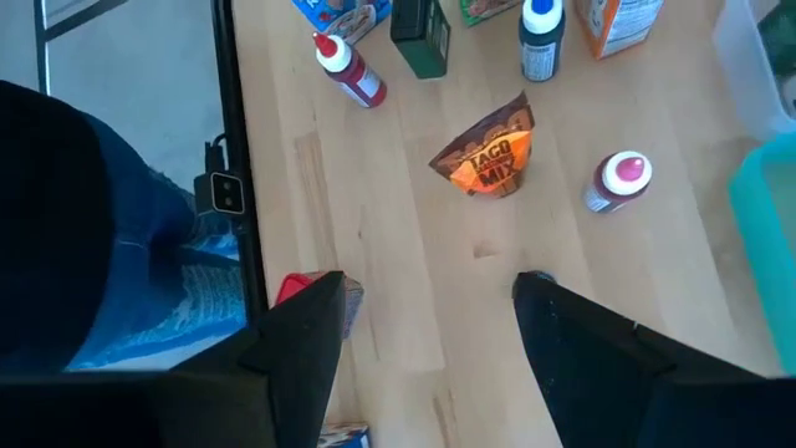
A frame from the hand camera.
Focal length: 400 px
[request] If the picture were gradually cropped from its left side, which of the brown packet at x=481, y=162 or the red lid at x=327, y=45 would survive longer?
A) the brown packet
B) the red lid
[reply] A
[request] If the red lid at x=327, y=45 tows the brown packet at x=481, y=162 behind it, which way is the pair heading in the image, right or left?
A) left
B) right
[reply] A
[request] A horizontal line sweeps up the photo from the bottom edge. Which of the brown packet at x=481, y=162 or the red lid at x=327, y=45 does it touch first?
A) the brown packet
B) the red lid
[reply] A
